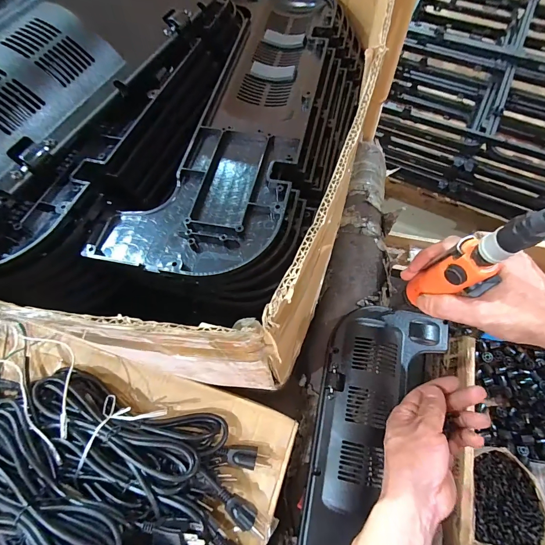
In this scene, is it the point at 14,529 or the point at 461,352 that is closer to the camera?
the point at 14,529

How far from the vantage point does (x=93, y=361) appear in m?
0.47

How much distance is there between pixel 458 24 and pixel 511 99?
594mm

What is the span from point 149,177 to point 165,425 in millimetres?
298

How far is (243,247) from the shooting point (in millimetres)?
299

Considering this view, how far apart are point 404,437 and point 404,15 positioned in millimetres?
585

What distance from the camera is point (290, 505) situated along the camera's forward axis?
44.4cm

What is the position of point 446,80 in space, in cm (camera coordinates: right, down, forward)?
(81.0, -88.6, 154.4)

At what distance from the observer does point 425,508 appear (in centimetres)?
29.9

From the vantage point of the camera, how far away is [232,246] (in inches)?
11.85

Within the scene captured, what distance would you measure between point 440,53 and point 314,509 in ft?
5.94

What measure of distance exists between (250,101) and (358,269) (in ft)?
1.02

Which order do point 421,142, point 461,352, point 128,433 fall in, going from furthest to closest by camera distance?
point 421,142 > point 461,352 > point 128,433

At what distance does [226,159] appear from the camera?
0.35 metres

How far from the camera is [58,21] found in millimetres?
330

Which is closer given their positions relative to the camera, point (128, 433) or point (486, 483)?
point (128, 433)

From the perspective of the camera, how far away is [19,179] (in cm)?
29.7

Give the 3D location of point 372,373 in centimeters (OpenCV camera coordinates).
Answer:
(14.0, 14.4, 44.7)

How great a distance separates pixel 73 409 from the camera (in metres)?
0.40

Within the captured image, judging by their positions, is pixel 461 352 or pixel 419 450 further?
pixel 461 352

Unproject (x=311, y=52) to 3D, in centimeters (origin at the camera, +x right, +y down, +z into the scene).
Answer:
(5.0, -27.7, 42.7)

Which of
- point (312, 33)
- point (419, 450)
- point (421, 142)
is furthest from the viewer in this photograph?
point (421, 142)

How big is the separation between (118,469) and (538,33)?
8.131ft
